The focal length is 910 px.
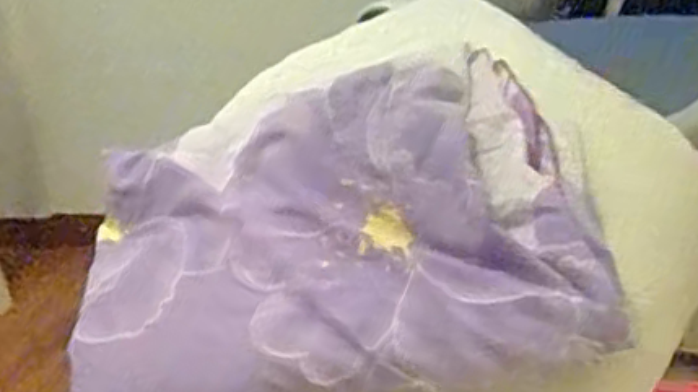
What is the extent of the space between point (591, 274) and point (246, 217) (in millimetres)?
265

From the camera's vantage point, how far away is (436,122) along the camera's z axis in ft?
2.28

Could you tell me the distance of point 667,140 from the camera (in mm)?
741

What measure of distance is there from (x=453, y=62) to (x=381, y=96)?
6.5 cm

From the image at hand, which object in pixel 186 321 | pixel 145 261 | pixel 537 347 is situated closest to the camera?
pixel 537 347

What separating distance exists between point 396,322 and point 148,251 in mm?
222

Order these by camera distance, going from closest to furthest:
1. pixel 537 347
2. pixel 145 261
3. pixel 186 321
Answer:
pixel 537 347, pixel 186 321, pixel 145 261

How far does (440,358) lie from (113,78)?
143.1 centimetres

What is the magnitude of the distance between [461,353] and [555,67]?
1.017 ft

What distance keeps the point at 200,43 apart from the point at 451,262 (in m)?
1.23

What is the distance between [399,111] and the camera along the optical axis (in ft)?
2.35

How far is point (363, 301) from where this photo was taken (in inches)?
24.98

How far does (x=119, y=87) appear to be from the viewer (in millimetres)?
1908

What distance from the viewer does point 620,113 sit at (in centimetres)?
73.7

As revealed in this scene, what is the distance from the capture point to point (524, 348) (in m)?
0.59

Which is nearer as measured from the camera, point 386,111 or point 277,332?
point 277,332

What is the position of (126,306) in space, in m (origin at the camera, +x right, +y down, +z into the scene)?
(-0.164, 0.082, 0.688)

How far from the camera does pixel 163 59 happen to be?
71.53 inches

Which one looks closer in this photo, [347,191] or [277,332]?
[277,332]

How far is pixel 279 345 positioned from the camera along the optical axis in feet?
2.01

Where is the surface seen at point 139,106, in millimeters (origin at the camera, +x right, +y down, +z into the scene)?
(-436, -187, 1943)

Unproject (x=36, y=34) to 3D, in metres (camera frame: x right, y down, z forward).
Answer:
(-0.597, -0.309, 1.800)

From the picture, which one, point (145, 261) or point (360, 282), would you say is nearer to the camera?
point (360, 282)
